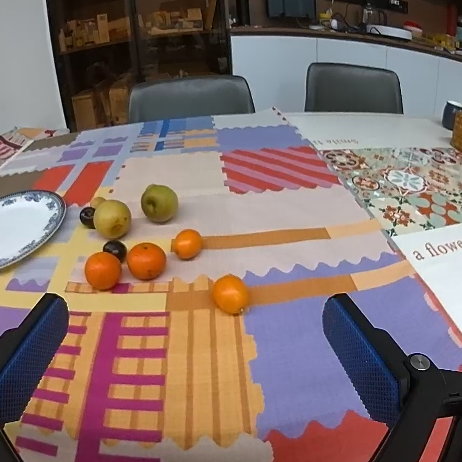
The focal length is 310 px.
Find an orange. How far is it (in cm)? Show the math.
Location: (229, 292)
Edges: (221, 276), (239, 314)
Apparent size = sqrt((239 - 221)**2 + (314 - 276)**2) = 42 px
Real size ~ 3.8 cm
Depth = focal length * real size / apparent size = 310 * 3.8 / 42 = 28.0 cm
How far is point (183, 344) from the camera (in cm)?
24.8
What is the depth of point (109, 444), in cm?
16.8
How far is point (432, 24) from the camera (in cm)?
136.5
